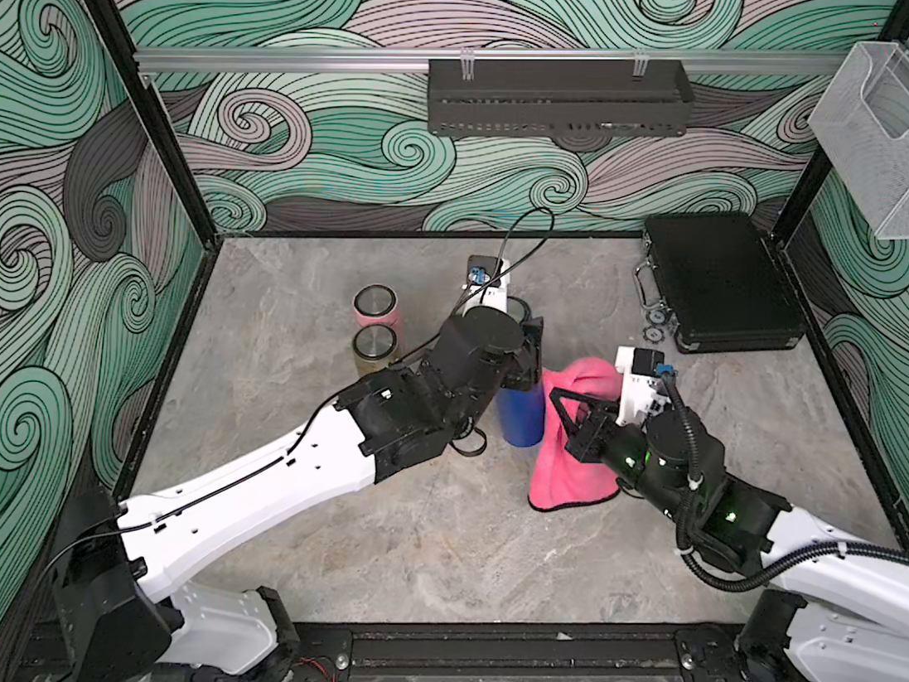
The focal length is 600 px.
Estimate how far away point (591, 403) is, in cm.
70.5
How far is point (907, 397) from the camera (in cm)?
93.1
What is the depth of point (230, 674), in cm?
61.1
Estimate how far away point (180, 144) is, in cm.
111.1
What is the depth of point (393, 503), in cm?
88.2
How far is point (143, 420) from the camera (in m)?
1.024
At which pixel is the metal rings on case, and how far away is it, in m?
(651, 290), 1.148 m
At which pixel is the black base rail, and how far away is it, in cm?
(326, 658), 74.5 cm
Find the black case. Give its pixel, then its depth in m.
(718, 303), 1.070 m
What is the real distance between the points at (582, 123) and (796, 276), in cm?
62.8
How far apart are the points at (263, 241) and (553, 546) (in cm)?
79.7
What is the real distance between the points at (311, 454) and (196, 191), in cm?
87.2
